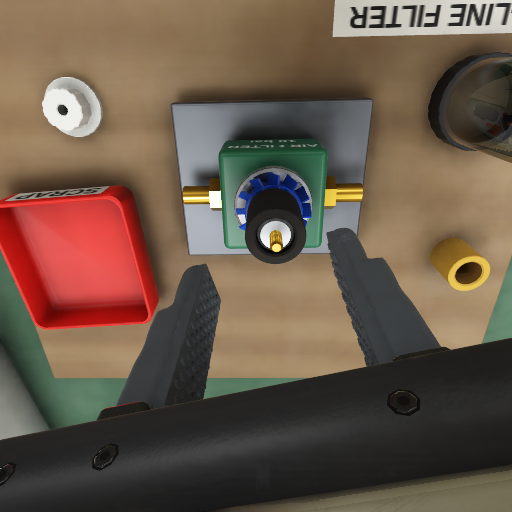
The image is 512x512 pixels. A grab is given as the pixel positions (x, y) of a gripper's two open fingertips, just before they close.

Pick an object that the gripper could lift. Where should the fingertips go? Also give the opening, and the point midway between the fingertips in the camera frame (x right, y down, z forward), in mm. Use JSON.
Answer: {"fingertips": [[426, 279], [481, 235]], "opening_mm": 52, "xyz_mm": [158, 2, 288]}

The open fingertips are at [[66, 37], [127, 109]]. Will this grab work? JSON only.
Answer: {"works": false, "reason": "misses"}

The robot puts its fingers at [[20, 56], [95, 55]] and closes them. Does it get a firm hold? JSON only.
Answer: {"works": false, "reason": "misses"}

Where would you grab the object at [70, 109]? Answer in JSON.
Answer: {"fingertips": [[37, 110], [107, 105]]}

